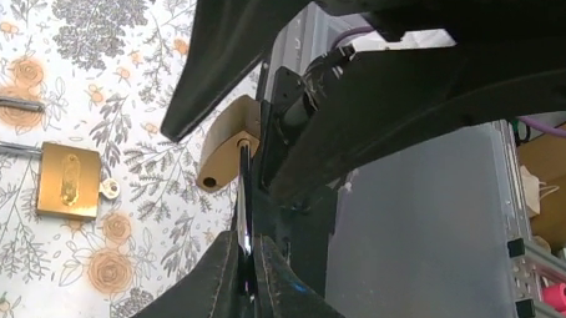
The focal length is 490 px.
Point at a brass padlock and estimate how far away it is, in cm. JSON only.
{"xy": [237, 125], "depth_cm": 16.9}
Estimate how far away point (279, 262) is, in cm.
11.6
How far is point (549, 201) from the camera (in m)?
2.018
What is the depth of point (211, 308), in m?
0.089
